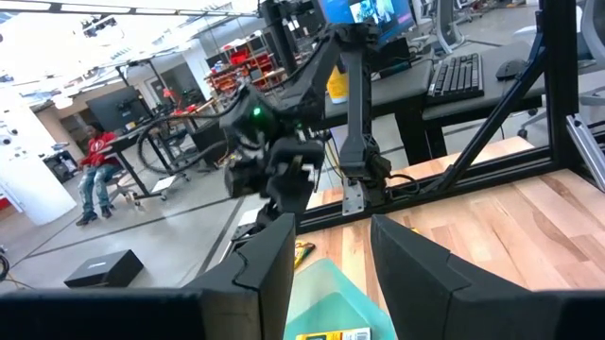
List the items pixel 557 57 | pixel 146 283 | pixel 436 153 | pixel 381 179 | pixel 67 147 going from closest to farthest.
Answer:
1. pixel 557 57
2. pixel 381 179
3. pixel 436 153
4. pixel 146 283
5. pixel 67 147

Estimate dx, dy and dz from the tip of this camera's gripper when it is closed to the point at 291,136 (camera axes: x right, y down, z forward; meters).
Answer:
(-0.030, -0.074, 0.353)

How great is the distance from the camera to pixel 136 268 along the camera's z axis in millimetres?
2514

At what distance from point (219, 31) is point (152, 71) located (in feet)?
4.310

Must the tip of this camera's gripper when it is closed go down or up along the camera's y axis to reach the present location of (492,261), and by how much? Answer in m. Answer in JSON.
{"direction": "down", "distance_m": 0.116}

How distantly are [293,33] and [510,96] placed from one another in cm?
73.8

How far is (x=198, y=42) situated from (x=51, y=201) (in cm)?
336.1

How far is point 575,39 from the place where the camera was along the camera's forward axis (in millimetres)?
474

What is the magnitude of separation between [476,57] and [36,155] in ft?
18.476

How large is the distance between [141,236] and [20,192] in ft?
8.035

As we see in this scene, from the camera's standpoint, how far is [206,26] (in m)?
5.174

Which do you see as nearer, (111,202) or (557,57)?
(557,57)

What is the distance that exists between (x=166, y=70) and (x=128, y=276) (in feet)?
12.685

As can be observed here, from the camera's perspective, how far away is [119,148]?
3.751 metres

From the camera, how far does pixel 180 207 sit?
3.569 metres

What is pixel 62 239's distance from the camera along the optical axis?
4.095 meters

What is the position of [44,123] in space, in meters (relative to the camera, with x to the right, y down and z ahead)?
(-4.117, -0.786, 4.786)

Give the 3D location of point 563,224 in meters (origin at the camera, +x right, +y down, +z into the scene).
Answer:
(0.402, 0.080, 0.470)

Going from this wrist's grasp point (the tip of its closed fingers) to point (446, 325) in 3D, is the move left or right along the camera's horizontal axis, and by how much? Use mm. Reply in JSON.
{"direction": "right", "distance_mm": 18}

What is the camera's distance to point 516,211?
0.529 meters

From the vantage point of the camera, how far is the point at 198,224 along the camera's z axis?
299.3 cm

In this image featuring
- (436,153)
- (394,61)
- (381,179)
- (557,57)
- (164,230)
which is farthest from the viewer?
(164,230)

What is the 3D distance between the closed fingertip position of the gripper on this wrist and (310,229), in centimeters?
61.4

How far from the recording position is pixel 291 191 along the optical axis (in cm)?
38.7

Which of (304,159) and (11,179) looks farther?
(11,179)

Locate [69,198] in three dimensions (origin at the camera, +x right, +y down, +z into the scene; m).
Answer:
(-3.665, 0.404, 4.708)
